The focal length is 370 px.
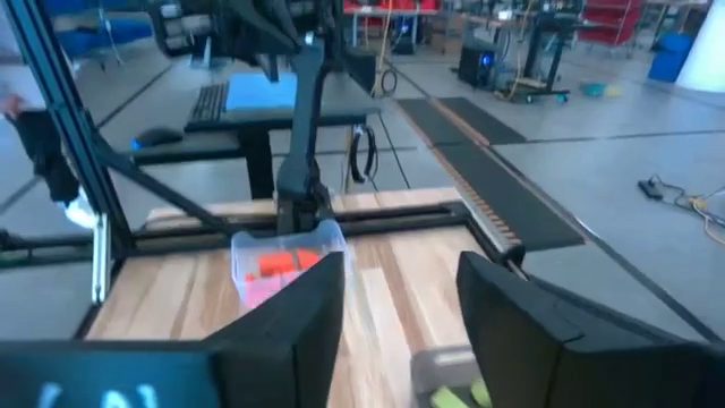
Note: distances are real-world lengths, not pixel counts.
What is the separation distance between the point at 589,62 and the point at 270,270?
6984 millimetres

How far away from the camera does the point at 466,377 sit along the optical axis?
0.51 meters

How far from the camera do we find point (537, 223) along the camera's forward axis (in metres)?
2.37

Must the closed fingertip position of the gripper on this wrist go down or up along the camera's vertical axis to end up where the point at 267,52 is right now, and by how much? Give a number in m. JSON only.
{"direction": "up", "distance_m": 0.176}

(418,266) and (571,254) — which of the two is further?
(571,254)

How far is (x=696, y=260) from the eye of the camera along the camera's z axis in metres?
2.10

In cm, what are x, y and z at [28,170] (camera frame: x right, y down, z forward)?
(-256.5, -26.8, 275.6)

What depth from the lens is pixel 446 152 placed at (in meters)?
3.25

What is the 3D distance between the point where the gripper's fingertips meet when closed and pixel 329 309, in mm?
33

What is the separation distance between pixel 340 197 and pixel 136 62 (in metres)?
5.53

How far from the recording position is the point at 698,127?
155.87 inches

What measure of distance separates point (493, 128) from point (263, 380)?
4.04 meters

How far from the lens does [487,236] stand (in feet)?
2.60

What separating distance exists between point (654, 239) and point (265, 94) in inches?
95.67

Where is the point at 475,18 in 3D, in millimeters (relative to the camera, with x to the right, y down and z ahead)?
(1506, -2595, 5057)

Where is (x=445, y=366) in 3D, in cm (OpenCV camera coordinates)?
(10.7, 21.8, 49.6)

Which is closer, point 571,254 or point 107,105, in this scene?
point 571,254

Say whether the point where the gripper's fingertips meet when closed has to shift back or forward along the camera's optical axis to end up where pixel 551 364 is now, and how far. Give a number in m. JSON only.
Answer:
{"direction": "back", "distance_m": 0.049}

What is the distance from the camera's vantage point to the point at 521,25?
4.50 metres

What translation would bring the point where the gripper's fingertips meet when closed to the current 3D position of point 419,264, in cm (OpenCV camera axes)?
(9.7, 10.0, 63.2)

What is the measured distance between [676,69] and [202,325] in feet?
22.02

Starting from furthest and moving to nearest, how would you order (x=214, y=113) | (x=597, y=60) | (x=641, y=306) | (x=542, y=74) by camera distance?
(x=597, y=60) > (x=542, y=74) > (x=641, y=306) > (x=214, y=113)

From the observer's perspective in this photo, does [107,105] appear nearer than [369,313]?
No

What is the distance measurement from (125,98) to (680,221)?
5048 millimetres

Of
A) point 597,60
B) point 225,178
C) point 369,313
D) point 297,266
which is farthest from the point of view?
point 597,60

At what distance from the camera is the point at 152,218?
81.6cm

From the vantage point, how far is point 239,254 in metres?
0.70
